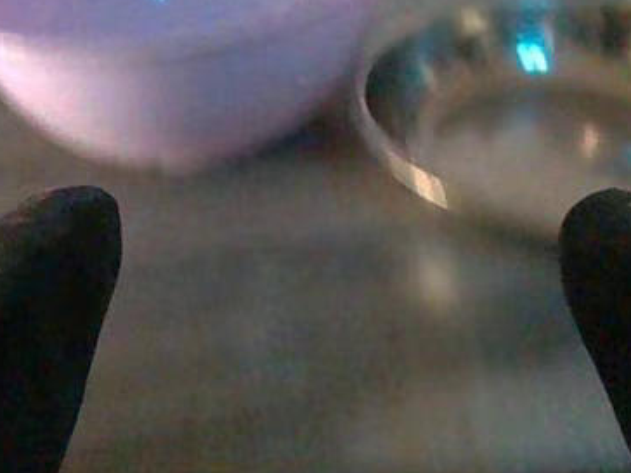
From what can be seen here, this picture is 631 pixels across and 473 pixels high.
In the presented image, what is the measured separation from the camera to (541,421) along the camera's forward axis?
0.534 ft

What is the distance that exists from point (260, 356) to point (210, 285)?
0.027 meters

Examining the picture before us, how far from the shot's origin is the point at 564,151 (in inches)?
8.84

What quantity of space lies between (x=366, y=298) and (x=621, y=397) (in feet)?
0.350

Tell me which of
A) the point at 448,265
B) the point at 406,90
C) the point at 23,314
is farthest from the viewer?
the point at 406,90

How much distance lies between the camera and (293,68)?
21.1cm

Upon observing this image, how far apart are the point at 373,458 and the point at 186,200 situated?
0.327 ft

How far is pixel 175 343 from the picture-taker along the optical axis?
0.182m

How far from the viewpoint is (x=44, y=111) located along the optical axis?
21.5 cm

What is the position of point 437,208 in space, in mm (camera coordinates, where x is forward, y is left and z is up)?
(212, -37, 9)

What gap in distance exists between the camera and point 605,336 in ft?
0.290

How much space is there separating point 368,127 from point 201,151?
0.176ft

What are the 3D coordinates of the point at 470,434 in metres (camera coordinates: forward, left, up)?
(0.162, -0.035, -0.044)

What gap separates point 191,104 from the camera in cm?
20.7

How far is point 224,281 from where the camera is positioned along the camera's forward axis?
0.640 ft

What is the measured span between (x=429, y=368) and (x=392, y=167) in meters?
0.066

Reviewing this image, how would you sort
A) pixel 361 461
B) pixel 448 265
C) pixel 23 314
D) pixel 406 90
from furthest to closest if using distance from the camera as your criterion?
1. pixel 406 90
2. pixel 448 265
3. pixel 361 461
4. pixel 23 314

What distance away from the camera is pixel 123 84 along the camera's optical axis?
19.8 cm

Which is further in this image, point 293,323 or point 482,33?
point 482,33

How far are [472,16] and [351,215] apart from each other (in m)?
0.105

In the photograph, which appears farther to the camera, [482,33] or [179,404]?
[482,33]

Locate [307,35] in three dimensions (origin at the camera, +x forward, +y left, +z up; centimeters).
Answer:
(20.5, 0.2, 6.0)
